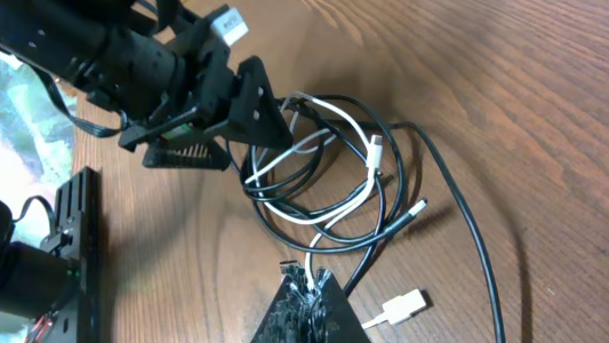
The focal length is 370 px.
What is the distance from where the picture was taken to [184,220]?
0.391 meters

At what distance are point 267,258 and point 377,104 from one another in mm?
172

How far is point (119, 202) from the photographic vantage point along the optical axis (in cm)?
47.2

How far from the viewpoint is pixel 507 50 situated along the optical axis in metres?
0.310

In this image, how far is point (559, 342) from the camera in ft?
0.634

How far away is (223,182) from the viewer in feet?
1.292

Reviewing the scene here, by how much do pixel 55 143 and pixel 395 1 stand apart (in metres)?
0.832

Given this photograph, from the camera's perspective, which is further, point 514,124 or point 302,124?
point 302,124

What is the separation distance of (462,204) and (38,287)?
1.259 ft

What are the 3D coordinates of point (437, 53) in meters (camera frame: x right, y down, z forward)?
(0.124, -0.111, 0.347)

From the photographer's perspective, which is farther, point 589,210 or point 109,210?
point 109,210

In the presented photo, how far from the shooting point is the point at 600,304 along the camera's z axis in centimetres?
19.4

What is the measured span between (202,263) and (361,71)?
247 mm

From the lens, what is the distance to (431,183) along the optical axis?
0.278 m

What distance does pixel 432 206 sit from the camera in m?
0.268

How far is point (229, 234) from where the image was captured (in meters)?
0.348

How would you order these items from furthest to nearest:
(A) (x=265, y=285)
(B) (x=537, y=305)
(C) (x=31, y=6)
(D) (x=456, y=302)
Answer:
(A) (x=265, y=285)
(D) (x=456, y=302)
(B) (x=537, y=305)
(C) (x=31, y=6)

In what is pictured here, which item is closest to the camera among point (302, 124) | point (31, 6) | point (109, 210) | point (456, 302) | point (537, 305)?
point (31, 6)

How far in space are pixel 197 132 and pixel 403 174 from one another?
0.155m

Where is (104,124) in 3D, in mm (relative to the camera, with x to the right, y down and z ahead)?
(-346, -82, 633)

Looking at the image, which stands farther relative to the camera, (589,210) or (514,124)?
(514,124)

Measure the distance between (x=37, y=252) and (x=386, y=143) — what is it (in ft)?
1.160

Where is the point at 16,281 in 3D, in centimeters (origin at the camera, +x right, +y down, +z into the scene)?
(-26.4, 10.1, 33.4)
